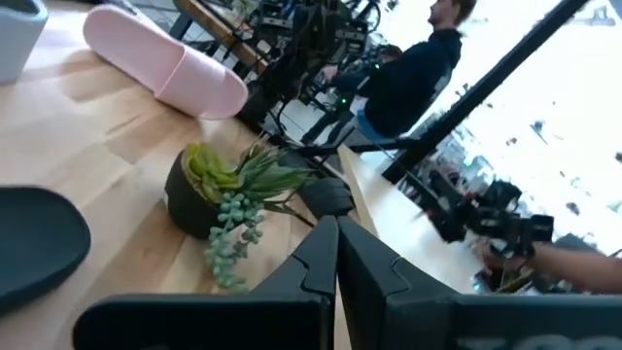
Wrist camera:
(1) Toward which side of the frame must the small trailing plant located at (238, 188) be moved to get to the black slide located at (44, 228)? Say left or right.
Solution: left
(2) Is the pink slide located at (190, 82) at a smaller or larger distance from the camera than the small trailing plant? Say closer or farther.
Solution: farther
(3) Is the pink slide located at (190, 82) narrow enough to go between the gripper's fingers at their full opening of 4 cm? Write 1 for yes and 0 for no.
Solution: 0
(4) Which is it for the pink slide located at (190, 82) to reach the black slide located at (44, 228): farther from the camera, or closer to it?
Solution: closer
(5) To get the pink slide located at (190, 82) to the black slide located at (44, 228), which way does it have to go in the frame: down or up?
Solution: down
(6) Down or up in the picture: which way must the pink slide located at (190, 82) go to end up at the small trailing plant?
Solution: down
